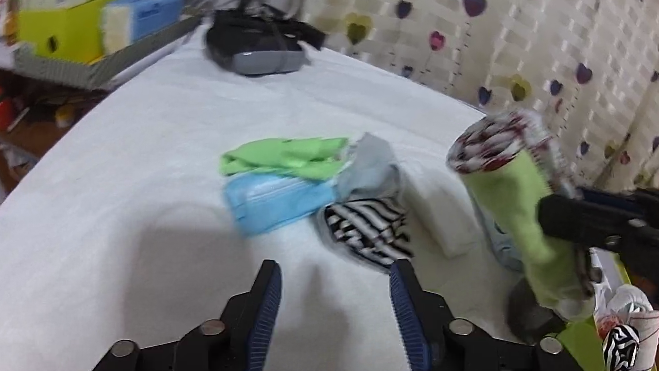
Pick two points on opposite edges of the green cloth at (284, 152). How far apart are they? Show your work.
Actual span ≈ 2.7 cm
Edges: (284, 139), (284, 175)
Apparent span = 175 - 139 = 36 px
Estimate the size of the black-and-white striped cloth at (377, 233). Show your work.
Actual span ≈ 5.7 cm
Edges: (329, 242), (406, 229)
Apparent span = √((406 - 329)² + (242 - 229)²) = 78 px
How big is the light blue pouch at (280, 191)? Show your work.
Actual span ≈ 6.2 cm
Edges: (230, 211), (310, 181)
Apparent span = √((310 - 230)² + (211 - 181)²) = 85 px
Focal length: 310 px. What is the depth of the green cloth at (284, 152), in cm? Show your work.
Depth = focal length × actual span / apparent span = 310 × 2.7 / 36 = 23.2 cm
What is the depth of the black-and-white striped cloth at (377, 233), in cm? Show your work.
Depth = focal length × actual span / apparent span = 310 × 5.7 / 78 = 22.7 cm
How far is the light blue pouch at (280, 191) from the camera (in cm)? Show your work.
Depth = focal length × actual span / apparent span = 310 × 6.2 / 85 = 22.6 cm
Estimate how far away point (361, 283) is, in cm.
21.3
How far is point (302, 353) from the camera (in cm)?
16.4
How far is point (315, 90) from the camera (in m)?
0.405
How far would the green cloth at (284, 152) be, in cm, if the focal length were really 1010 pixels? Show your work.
Depth = focal length × actual span / apparent span = 1010 × 2.7 / 36 = 75.8 cm
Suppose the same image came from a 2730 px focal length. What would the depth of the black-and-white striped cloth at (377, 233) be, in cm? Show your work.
Depth = focal length × actual span / apparent span = 2730 × 5.7 / 78 = 199.5 cm
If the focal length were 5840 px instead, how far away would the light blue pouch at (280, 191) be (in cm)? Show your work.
Depth = focal length × actual span / apparent span = 5840 × 6.2 / 85 = 426.0 cm
